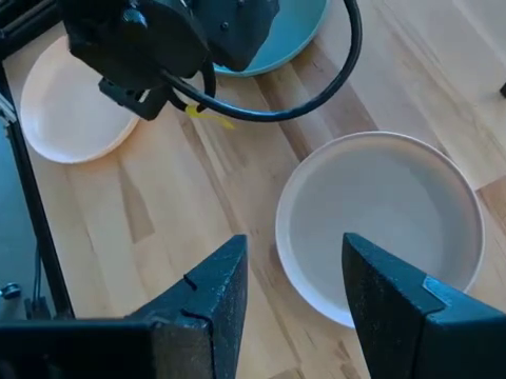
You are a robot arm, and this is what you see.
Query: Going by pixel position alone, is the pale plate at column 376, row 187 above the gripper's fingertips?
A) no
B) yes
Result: B) yes
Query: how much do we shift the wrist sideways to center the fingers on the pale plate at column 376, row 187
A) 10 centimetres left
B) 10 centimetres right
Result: B) 10 centimetres right
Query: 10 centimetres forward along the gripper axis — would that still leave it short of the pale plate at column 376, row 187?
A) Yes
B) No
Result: A) Yes
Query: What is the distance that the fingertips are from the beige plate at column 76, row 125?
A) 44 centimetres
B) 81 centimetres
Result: A) 44 centimetres
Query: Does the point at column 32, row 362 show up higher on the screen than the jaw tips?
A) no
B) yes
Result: A) no
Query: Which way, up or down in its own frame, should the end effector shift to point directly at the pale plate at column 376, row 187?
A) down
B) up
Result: A) down
